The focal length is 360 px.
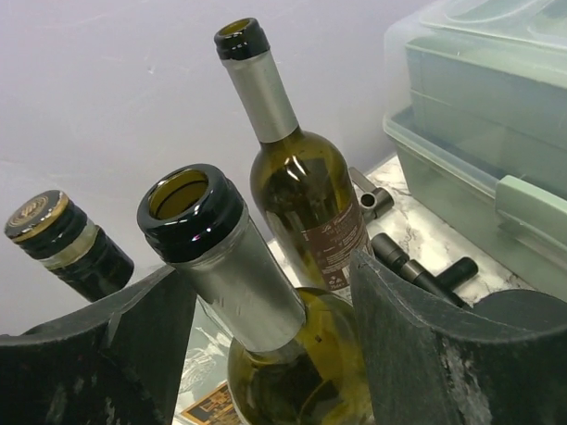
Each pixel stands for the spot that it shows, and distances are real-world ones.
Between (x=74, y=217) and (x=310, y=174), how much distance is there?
141mm

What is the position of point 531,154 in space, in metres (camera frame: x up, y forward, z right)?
(0.041, 0.250, 0.174)

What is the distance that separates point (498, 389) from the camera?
0.160ft

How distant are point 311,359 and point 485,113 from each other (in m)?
0.236

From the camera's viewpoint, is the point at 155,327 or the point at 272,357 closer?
the point at 155,327

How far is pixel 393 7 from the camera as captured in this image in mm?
469

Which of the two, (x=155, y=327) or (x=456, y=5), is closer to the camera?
(x=155, y=327)

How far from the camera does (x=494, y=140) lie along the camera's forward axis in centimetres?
27.6

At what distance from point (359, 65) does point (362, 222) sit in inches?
11.01

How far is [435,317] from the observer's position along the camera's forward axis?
80 mm

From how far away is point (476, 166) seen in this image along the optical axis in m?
0.305

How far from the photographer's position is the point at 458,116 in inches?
11.95

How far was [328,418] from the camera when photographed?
0.142m

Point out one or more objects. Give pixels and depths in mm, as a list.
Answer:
- green wine bottle (238,275): 105 mm

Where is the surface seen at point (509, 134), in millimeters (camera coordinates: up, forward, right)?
(57, 261, 165)

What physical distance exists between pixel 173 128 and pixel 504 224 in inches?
13.05

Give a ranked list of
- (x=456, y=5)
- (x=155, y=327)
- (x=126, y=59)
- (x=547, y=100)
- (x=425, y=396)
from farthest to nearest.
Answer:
(x=126, y=59)
(x=456, y=5)
(x=547, y=100)
(x=155, y=327)
(x=425, y=396)

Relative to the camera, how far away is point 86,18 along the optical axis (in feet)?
1.036
